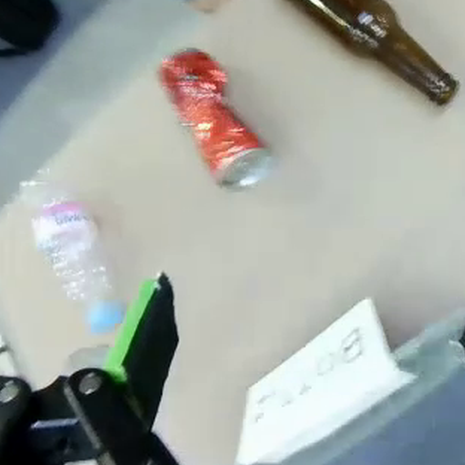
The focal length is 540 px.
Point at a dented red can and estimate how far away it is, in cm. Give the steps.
Pixel: (210, 115)
Edges: (178, 52), (250, 185)
Apparent size = sqrt((250 - 178)**2 + (185 - 52)**2) = 151 px
Actual size ~ 13.7 cm
Depth = focal length * actual size / apparent size = 540 * 13.7 / 151 = 49.0 cm
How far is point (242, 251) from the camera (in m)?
0.468
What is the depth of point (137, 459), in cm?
7.6
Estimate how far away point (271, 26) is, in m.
0.505
